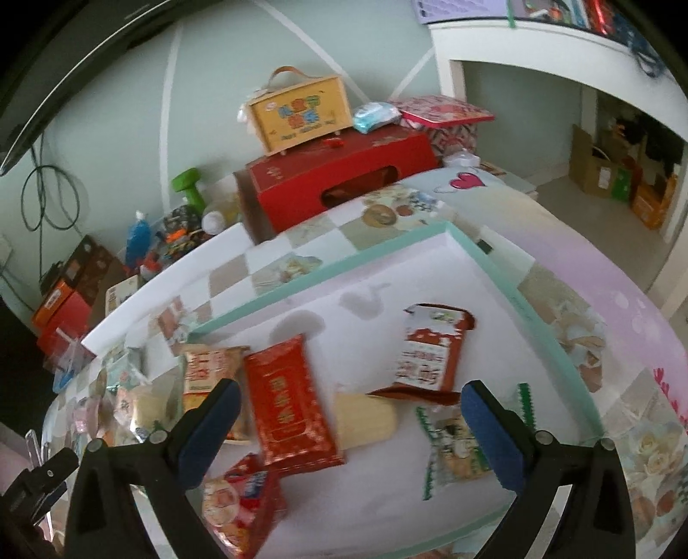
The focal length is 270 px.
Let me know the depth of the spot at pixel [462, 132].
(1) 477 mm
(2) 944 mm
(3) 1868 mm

1

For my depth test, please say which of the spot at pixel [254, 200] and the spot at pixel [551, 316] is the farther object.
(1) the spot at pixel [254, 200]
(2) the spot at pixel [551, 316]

1

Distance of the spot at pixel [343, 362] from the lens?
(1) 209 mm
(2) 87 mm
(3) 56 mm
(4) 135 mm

1

